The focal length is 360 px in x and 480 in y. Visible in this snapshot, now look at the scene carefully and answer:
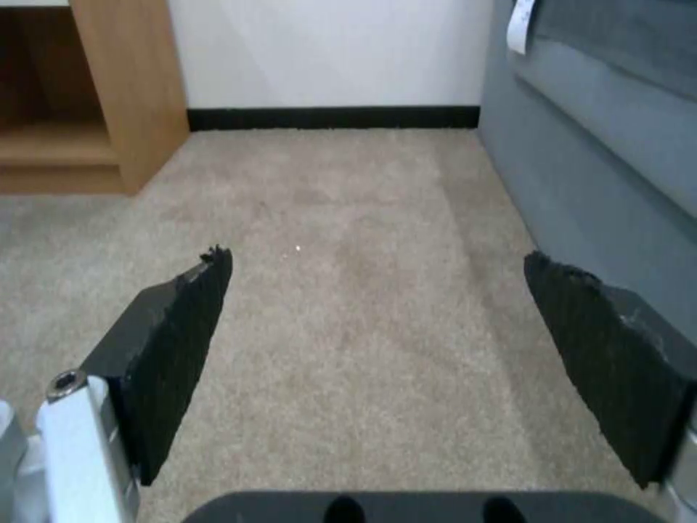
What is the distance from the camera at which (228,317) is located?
51.0 centimetres

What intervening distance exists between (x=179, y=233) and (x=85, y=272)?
15.4 cm

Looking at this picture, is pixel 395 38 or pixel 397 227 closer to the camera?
pixel 397 227

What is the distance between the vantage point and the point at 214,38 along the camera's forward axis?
36.72 inches

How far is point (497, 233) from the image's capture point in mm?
643

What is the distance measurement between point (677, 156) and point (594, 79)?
14.7cm

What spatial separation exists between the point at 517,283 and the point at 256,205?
19.63 inches

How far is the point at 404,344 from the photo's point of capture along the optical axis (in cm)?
47.1

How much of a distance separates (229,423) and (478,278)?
391 millimetres

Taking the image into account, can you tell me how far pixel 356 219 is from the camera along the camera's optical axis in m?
0.687

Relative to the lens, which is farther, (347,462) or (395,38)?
(395,38)

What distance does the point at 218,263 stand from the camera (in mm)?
108

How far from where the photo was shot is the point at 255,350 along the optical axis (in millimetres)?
467

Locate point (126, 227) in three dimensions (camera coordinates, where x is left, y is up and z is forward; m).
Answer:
(0.430, 0.052, 0.681)

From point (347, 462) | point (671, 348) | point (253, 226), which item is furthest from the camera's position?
point (253, 226)

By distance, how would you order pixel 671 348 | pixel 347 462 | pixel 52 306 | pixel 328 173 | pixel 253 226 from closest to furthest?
pixel 671 348 → pixel 347 462 → pixel 52 306 → pixel 253 226 → pixel 328 173

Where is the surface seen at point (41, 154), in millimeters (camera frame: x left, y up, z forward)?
(652, 174, 747)

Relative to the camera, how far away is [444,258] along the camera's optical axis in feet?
1.953

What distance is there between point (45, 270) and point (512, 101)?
34.68 inches

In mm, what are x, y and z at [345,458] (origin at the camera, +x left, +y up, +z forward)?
(4, -151, 367)

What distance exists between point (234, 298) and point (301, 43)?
0.620m

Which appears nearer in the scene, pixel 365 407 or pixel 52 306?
pixel 365 407

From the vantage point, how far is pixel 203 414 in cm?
40.5
